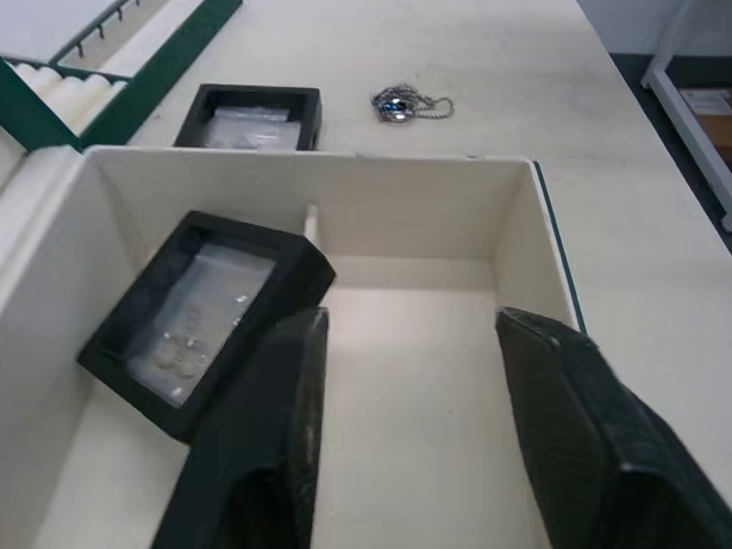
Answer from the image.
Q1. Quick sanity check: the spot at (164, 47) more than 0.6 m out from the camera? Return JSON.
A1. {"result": false}

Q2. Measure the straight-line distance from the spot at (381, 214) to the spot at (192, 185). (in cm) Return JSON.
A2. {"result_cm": 7.6}

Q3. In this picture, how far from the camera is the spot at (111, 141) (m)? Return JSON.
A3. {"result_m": 0.268}

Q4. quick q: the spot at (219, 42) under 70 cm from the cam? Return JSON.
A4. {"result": true}

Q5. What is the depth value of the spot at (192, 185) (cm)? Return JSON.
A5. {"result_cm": 18.4}

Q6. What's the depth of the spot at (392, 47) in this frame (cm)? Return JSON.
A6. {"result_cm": 33.8}

